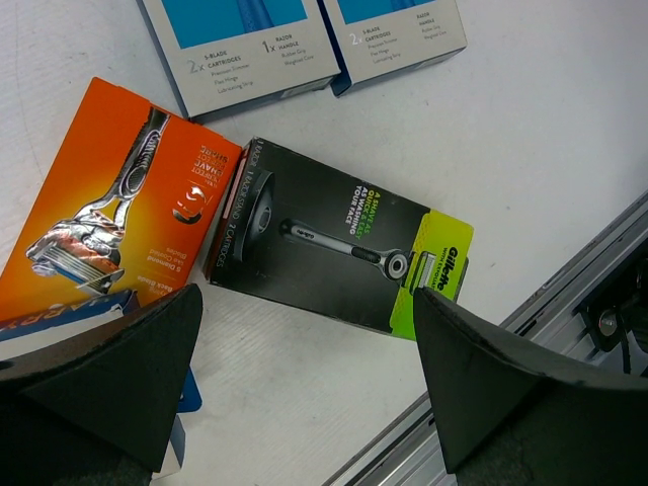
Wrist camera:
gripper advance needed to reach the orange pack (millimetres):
98
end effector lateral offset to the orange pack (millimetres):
120 to the left
